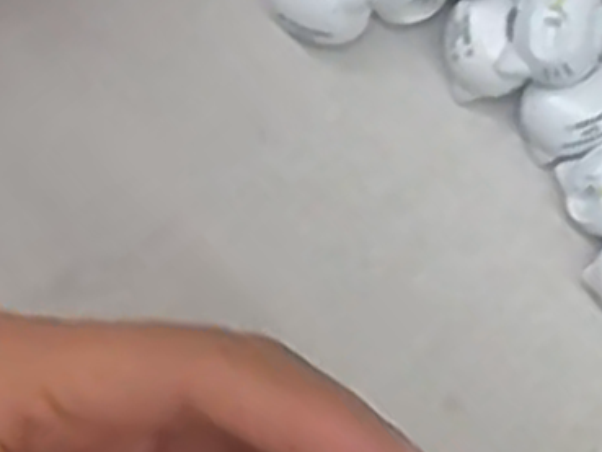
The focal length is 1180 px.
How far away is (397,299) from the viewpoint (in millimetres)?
283

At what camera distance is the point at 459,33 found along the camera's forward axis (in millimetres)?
281

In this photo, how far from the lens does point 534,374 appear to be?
278 millimetres

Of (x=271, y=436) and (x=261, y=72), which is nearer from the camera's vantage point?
(x=271, y=436)

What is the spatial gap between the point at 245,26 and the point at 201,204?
0.047 metres

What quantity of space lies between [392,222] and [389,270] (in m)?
0.012

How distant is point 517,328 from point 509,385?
0.046 ft

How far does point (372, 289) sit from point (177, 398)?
110mm

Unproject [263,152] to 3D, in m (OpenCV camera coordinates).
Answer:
(-0.009, -0.018, 0.295)

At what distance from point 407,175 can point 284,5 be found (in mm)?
50

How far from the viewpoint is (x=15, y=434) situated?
190mm

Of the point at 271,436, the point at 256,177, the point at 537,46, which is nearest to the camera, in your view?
the point at 271,436

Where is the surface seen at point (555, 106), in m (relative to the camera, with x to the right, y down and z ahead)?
(0.059, -0.028, 0.274)

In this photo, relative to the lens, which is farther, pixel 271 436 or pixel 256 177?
pixel 256 177

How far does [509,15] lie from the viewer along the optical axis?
10.97 inches

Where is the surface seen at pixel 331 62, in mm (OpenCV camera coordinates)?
(8, -41, 299)

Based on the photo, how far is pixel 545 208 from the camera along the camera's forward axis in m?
0.287

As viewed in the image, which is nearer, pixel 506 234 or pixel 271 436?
pixel 271 436

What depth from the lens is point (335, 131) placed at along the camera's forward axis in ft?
0.967

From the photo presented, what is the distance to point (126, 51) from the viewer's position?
0.305 meters

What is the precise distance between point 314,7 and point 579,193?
77 millimetres

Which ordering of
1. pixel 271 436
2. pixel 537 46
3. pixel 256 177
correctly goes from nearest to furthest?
pixel 271 436 < pixel 537 46 < pixel 256 177

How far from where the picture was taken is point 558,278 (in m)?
0.282
